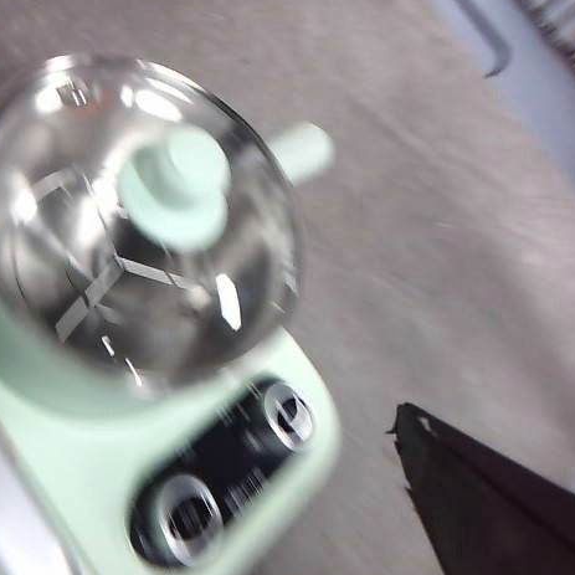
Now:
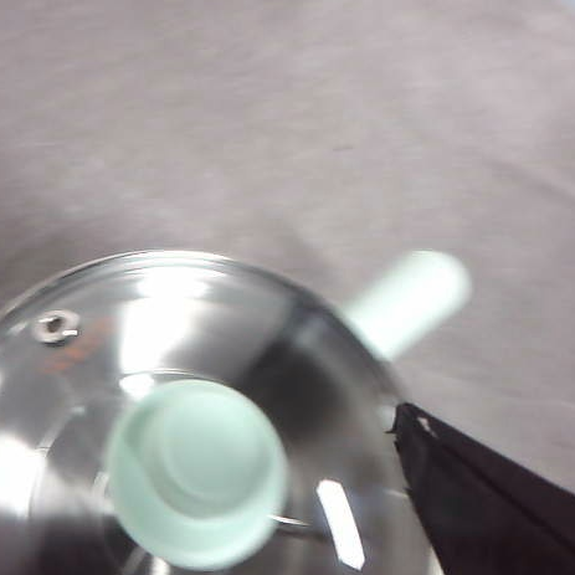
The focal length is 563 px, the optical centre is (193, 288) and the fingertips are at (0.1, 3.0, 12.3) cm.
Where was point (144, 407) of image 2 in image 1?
[145, 147]
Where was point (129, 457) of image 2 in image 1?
[134, 174]
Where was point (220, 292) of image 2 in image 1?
[185, 108]
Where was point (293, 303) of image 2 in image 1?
[233, 129]
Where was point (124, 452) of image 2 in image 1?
[130, 170]
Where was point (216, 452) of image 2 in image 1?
[202, 165]
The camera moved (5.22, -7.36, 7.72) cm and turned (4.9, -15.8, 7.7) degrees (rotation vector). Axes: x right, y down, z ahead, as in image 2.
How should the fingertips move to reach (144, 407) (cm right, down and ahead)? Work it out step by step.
In image 1: (145, 147)
Lens distortion: small
Without the rotation = (145, 147) rotated by (-4.9, 15.8, -7.7) degrees = (285, 193)
Disparity in y = 193 - 407 = -214 px
Pixels from centre = 193 - 288 = -95 px
Depth = (focal length * move down - pixels from centre * move ahead) / disparity = (563 * (-7.36) - (-95) * 7.72) / (-214) = (-4143.68 - (-733.4)) / (-214) = -3410.28 / (-214) = 15.9 cm
Right of the camera = (x - centre x) * depth / focal length = (144 - 193) * 15.9 / 563 = -1.4 cm
Down from the camera = (y - centre y) * depth / focal length = (407 - 288) * 15.9 / 563 = 3.4 cm
From the fingertips = (right, down, depth) - fingertips = (-1.4, 3.4, 15.9) - (0.1, 3.0, 12.3) = (-1.5, 0.4, 3.6) cm
If I closed now, would that point be between the fingertips? no
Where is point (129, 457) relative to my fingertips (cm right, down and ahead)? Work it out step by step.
In image 1: (134, 174)
Lens distortion: small
Without the rotation = (134, 174) rotated by (-4.9, 15.8, -7.7) degrees = (278, 221)
Disparity in y = 221 - 457 = -236 px
Pixels from centre = 221 - 288 = -67 px
Depth = (focal length * move down - pixels from centre * move ahead) / disparity = (563 * (-7.36) - (-67) * 7.72) / (-236) = (-4143.68 - (-517.24)) / (-236) = -3626.44 / (-236) = 15.4 cm
Right of the camera = (x - centre x) * depth / focal length = (129 - 193) * 15.4 / 563 = -1.8 cm
Down from the camera = (y - centre y) * depth / focal length = (457 - 288) * 15.4 / 563 = 4.6 cm
From the fingertips = (right, down, depth) - fingertips = (-1.8, 4.6, 15.4) - (0.1, 3.0, 12.3) = (-1.9, 1.6, 3.1) cm
If I closed now, would that point be between the fingertips? no
